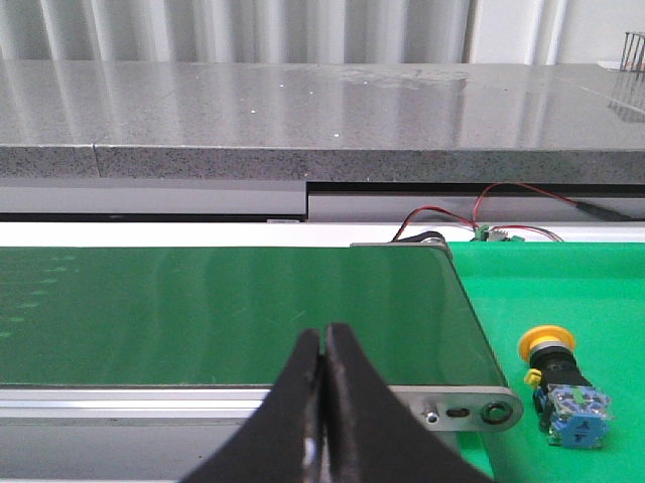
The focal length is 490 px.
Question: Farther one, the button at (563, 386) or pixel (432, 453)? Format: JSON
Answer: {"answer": "button at (563, 386)"}

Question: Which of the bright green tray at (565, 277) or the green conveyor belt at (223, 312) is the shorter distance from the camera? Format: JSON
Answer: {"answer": "green conveyor belt"}

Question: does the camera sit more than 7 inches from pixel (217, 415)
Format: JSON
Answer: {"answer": true}

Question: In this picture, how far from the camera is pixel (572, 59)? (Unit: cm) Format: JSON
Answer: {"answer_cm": 105.7}

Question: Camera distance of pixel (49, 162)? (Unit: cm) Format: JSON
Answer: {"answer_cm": 53.4}

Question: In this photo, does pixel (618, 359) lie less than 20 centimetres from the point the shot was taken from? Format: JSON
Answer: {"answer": false}

